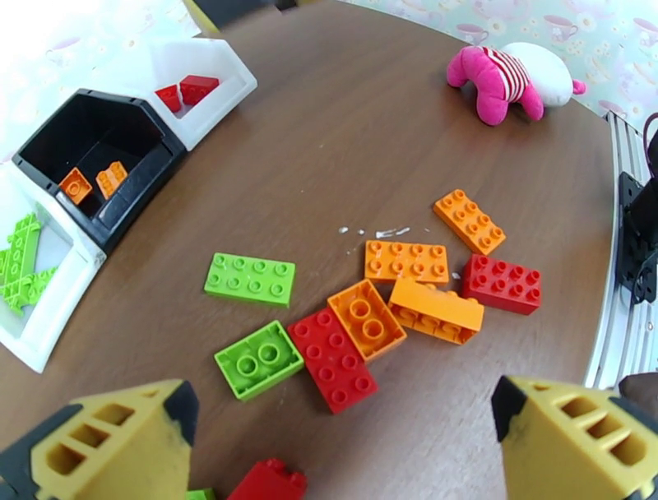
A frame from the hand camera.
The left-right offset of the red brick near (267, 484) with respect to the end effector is 3.9 centimetres to the left.
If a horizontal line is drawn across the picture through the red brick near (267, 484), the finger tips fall above it.
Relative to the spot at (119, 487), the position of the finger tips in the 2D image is higher.
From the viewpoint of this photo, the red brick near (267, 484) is 14.8 centimetres away.
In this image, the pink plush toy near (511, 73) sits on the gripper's right.
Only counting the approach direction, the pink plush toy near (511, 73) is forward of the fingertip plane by 33.4 centimetres.
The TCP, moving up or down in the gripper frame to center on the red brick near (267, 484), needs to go 10.3 centimetres down.
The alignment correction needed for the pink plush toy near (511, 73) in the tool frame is 21.3 centimetres to the right and 10.8 centimetres up.
